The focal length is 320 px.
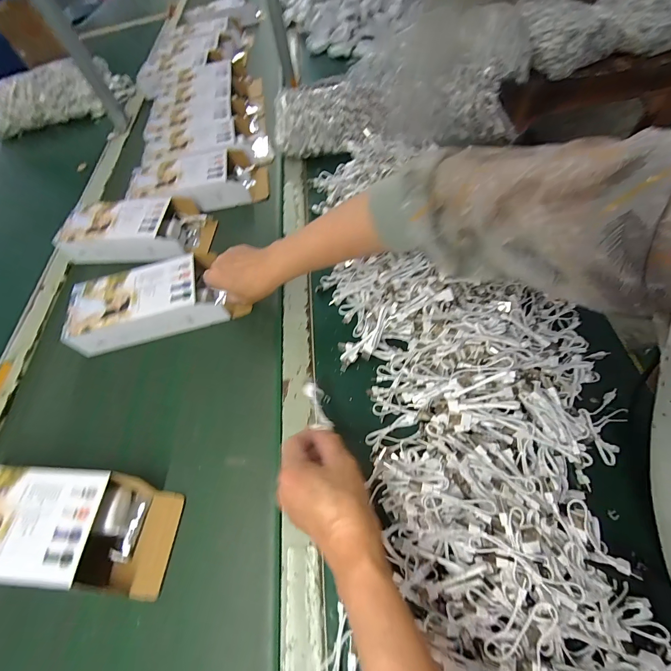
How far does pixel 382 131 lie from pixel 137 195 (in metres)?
0.47

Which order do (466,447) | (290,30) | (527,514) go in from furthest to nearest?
(290,30) > (466,447) > (527,514)

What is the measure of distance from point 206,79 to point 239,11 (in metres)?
0.51

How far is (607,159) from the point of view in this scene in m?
0.19

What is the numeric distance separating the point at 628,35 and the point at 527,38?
205mm

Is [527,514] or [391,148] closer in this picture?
[527,514]

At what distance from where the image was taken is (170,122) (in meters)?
0.70

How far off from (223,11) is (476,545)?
153.5cm

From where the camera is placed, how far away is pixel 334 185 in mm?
536

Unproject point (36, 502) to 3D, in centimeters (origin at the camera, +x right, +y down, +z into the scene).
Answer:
(-31.7, 17.7, 33.5)

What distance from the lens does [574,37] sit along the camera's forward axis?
65.7 centimetres

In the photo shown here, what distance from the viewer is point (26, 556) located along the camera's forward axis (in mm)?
309

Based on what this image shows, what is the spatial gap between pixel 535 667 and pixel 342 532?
181 mm

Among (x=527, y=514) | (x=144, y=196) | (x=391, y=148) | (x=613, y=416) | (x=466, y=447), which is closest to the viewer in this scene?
(x=527, y=514)

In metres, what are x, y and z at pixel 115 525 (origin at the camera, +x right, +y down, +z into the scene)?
(-0.240, 0.207, 0.345)

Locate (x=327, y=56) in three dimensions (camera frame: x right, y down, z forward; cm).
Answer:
(-2.4, -78.4, 89.1)

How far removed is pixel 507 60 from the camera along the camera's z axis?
2.222ft

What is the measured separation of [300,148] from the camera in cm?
62.3

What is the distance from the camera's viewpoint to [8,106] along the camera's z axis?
0.82m

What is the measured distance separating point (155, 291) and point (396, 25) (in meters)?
0.97

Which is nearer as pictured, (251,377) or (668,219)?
(668,219)

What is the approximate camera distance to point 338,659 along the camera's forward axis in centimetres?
27.7

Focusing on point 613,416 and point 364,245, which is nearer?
point 364,245
